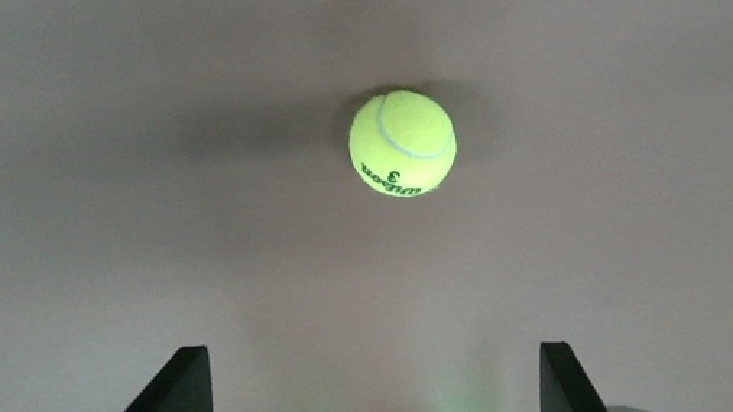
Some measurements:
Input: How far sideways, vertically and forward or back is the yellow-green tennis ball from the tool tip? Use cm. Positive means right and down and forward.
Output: 0.6, -4.7, 15.9
